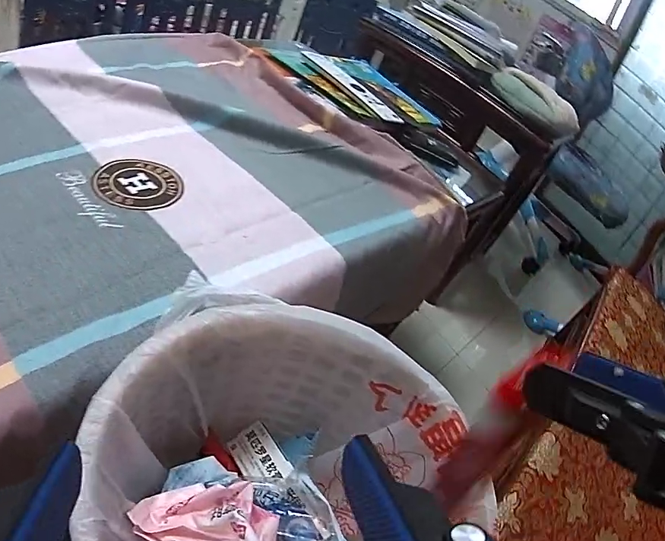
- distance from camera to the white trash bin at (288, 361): 14 inches
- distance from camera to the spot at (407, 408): 14 inches
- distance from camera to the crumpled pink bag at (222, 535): 10 inches
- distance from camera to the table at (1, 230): 11 inches
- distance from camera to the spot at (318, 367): 14 inches
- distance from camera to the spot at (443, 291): 48 inches
